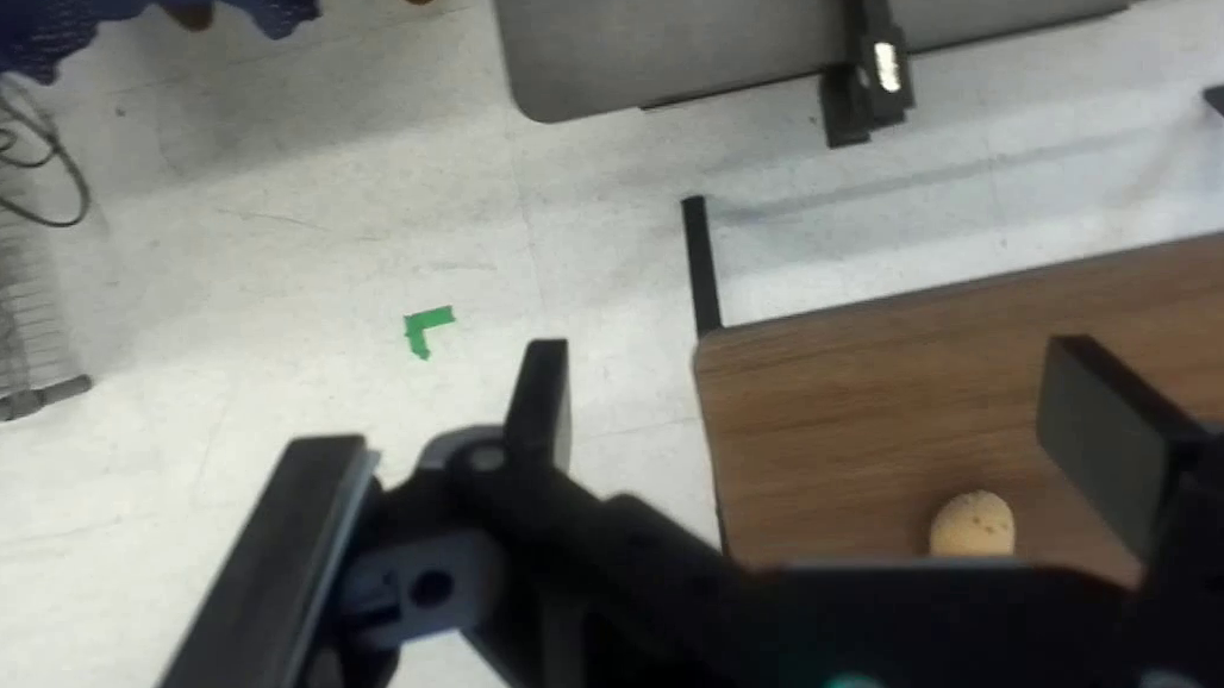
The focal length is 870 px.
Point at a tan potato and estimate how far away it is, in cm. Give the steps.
Pixel: (974, 527)
Opposite edges: (931, 524), (1014, 522)
Apparent size = √((1014 - 931)² + (524 - 522)²) = 83 px
Physical size ≈ 4.1 cm
Distance from the camera = focal length × physical size / apparent size = 870 × 4.1 / 83 = 43.0 cm
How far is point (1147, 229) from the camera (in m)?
1.124
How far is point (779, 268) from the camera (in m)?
1.192
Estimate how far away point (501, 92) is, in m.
1.199
